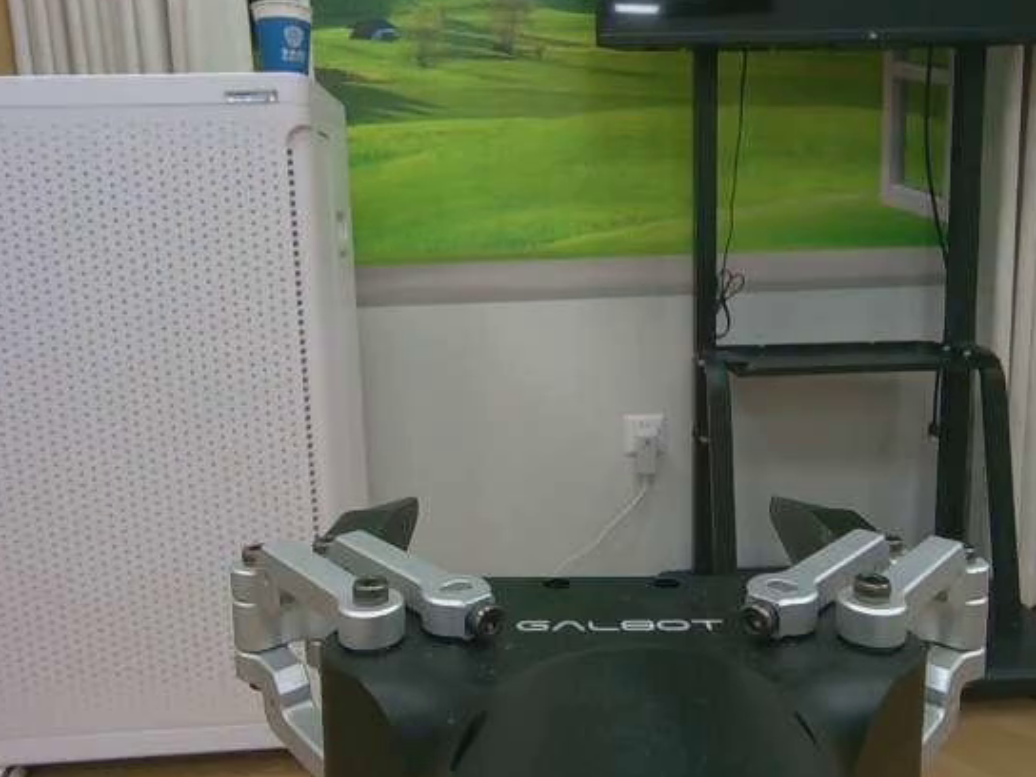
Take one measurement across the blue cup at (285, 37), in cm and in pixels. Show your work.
Actual size ≈ 7.2 cm
Edges: (258, 37), (309, 37)
Size in the image = 309 - 258 = 51 px
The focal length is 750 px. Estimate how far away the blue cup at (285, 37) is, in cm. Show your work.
Distance from the camera = focal length × actual size / size in the image = 750 × 7.2 / 51 = 105.9 cm
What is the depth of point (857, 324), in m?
1.610
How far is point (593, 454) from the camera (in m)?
1.615
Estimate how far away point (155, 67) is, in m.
1.272
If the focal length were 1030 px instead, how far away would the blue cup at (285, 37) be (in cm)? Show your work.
Distance from the camera = focal length × actual size / size in the image = 1030 × 7.2 / 51 = 145.4 cm
